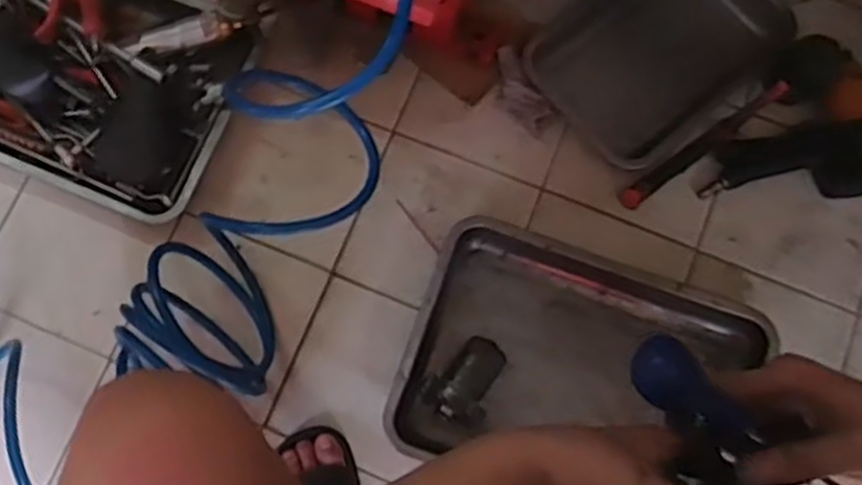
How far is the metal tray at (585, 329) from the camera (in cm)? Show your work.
Edge pixels: (406, 344), (778, 344)
Real size ~ 42.8 cm
Size in the image = 778 - 406 = 372 px
Focal length ~ 840 px
Depth = focal length * real size / size in the image = 840 * 42.8 / 372 = 96.6 cm
